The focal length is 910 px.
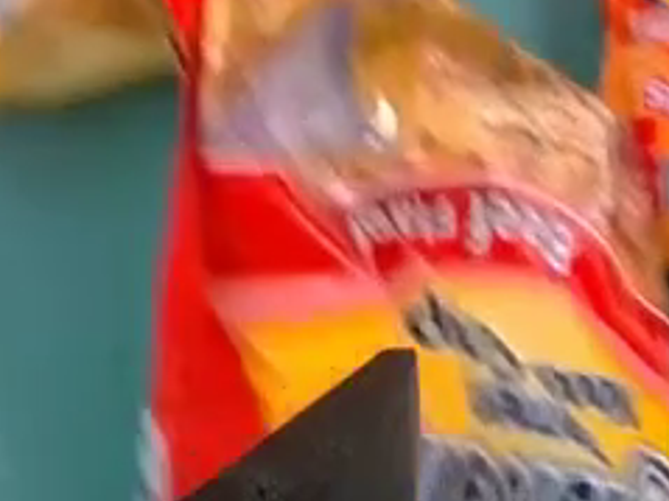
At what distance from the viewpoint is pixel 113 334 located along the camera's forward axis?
0.467 feet

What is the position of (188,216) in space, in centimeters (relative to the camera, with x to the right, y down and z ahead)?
(-1.7, -0.4, 11.3)

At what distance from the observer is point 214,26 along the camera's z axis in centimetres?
11.5

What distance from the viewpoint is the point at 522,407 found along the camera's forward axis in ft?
0.469

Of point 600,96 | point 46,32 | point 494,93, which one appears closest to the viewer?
point 46,32

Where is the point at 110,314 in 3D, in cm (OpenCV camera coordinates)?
(-3.3, 1.0, 14.3)

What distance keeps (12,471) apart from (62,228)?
36mm

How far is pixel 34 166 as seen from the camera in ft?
0.472

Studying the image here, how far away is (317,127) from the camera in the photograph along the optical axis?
0.414 ft

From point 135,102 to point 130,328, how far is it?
0.040 m

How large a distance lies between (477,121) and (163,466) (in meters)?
0.075

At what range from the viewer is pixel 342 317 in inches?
4.72

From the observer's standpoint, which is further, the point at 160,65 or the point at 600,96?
the point at 600,96

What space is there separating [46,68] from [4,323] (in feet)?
0.122

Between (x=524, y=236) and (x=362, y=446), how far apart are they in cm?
8.0

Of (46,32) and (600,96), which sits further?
(600,96)

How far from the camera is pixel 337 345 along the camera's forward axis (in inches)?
4.67

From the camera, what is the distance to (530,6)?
0.252 m

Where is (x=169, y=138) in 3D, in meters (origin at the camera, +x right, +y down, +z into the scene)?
(-0.027, -0.019, 0.161)

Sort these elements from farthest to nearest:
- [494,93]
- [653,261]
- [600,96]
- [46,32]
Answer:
[600,96] > [653,261] > [494,93] > [46,32]

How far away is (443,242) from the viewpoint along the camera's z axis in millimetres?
138

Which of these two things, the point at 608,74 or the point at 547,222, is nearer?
the point at 547,222

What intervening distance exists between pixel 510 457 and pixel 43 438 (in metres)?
0.067
